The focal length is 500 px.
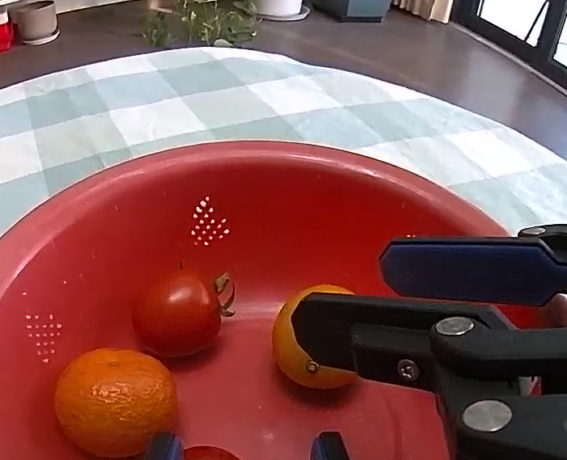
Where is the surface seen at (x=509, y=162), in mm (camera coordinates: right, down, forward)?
(165, -54, 341)

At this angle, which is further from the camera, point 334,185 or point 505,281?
point 334,185

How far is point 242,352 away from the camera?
190 mm

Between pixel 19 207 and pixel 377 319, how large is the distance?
216 millimetres

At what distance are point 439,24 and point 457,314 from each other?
8.944 feet

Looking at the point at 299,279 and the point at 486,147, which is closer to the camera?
the point at 299,279

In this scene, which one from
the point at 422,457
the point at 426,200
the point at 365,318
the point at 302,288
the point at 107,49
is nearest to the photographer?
the point at 365,318

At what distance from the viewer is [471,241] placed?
13.7 cm

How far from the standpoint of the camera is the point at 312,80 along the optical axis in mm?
397

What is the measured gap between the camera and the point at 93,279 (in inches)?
6.73

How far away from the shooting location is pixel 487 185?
0.310 metres

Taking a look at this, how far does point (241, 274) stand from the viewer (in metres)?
0.206

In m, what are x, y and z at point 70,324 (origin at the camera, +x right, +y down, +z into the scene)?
(-0.074, 0.031, 0.162)

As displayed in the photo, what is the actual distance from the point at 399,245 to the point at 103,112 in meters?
0.253

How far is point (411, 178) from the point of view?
194 millimetres

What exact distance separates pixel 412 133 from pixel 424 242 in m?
0.221

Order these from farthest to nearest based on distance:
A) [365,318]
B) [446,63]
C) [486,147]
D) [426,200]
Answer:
[446,63] > [486,147] > [426,200] > [365,318]

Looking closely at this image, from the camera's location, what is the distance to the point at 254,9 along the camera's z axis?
1.954 m

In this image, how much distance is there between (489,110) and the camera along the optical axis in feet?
5.458

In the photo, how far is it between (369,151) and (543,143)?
1.516 m

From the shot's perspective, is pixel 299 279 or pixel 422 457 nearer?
pixel 422 457

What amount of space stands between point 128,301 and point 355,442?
0.326 feet

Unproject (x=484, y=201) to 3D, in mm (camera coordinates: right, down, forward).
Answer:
(124, -21, 295)
